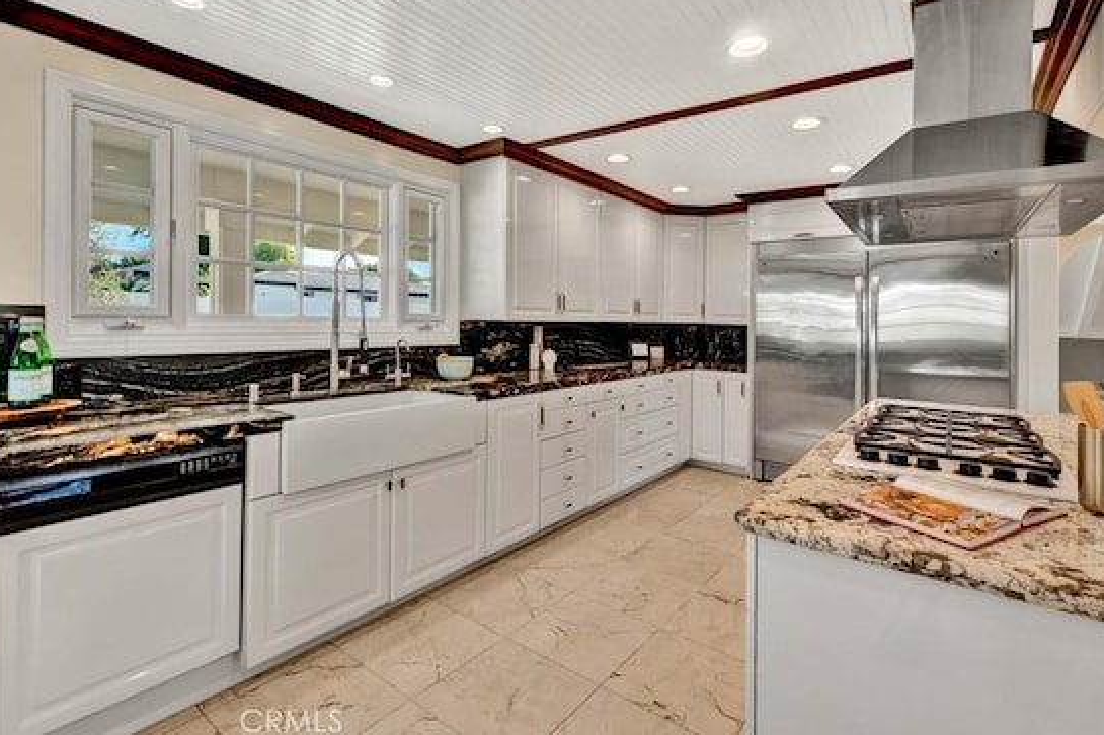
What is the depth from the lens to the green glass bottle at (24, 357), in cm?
186.8
